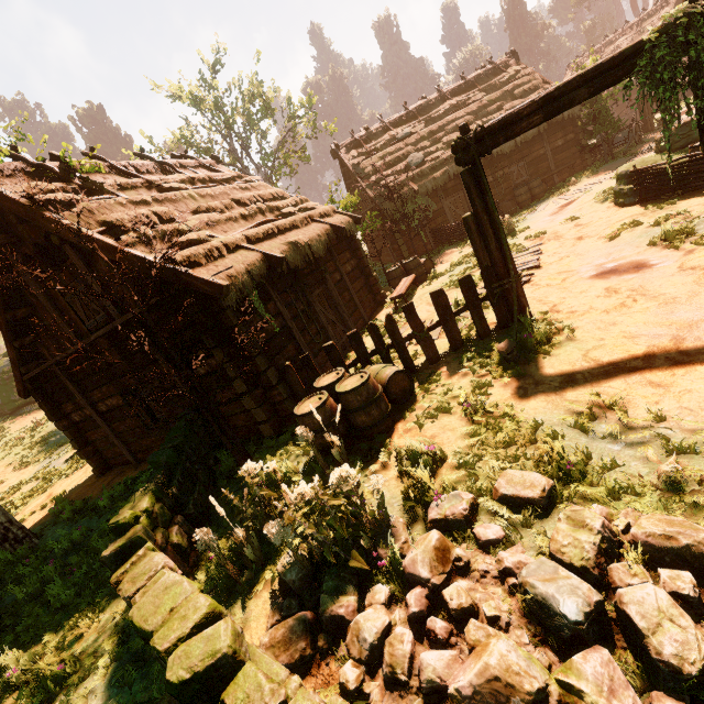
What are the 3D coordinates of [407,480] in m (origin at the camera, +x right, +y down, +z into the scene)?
(0.74, 1.70, 4.66)

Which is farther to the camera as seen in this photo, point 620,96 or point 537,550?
point 620,96

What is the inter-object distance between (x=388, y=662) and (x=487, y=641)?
2.64ft

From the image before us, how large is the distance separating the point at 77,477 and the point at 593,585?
15.3 meters

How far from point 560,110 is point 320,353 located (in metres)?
6.94

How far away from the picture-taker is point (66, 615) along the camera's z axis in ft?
18.1

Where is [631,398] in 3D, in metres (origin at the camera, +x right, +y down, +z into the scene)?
(3.36, 0.56, 4.22)

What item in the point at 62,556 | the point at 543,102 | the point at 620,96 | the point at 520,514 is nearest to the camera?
the point at 520,514

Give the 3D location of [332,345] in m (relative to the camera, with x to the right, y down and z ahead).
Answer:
(-0.39, -0.12, 7.09)

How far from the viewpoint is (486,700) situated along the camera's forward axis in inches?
82.9

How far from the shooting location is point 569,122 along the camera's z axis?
19562 mm

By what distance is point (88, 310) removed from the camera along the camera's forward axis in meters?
8.75

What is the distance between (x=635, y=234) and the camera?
856cm

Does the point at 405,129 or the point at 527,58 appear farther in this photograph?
the point at 527,58

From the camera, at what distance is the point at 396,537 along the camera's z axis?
143 inches

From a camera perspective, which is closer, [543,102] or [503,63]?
[543,102]

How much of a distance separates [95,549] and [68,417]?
6.19 m

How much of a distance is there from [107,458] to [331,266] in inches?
372

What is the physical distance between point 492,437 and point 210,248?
6.41 m

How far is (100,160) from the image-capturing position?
966 centimetres

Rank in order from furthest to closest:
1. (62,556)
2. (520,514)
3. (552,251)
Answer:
(552,251)
(62,556)
(520,514)

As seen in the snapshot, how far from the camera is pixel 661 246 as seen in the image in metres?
7.32

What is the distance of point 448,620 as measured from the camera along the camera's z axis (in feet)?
9.39
